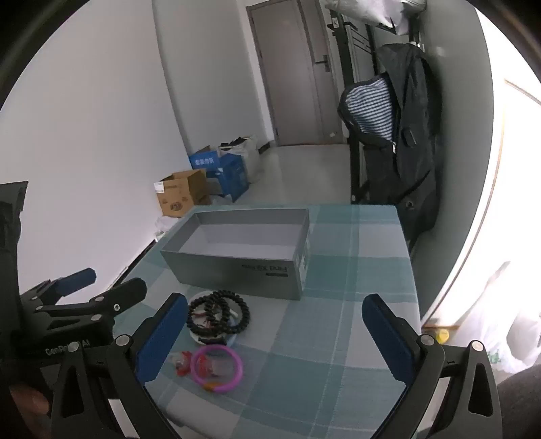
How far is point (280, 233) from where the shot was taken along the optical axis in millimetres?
295

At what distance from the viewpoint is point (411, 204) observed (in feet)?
1.14

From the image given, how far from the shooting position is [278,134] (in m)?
2.39

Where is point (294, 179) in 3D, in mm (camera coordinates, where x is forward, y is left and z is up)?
(1552, -138, 422)

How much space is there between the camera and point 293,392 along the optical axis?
142mm

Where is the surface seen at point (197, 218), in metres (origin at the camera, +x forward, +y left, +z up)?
(0.321, 0.127, 0.025)

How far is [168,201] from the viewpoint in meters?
1.03

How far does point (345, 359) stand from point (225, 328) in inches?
4.70

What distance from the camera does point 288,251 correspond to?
0.29 meters

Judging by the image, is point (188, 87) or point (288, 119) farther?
point (288, 119)

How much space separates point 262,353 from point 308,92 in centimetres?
247.9

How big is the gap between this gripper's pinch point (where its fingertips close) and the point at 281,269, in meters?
0.07

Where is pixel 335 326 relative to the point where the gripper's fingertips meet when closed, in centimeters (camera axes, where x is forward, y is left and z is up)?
(6.0, -5.9, -5.6)

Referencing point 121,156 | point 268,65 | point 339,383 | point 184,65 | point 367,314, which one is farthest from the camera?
point 268,65

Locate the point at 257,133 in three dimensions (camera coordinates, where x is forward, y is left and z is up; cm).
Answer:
(217.0, 21.3, 114.2)

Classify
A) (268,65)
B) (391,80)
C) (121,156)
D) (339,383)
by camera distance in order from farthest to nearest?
(268,65), (121,156), (391,80), (339,383)

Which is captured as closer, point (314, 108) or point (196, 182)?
point (196, 182)

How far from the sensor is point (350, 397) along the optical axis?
127mm

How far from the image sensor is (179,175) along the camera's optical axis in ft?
3.67

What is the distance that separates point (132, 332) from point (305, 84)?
8.265 feet

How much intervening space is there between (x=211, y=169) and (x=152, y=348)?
135.5 cm

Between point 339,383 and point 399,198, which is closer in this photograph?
point 339,383

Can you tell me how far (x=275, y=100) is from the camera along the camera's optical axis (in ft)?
6.96

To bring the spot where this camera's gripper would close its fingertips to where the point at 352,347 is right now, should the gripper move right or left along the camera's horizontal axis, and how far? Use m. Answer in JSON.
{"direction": "right", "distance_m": 0.071}

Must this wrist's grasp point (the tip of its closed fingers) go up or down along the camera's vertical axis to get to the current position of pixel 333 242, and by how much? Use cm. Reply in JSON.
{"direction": "up", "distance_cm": 2.5}

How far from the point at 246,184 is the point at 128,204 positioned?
85.8 cm

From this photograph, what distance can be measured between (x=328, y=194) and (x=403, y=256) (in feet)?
3.56
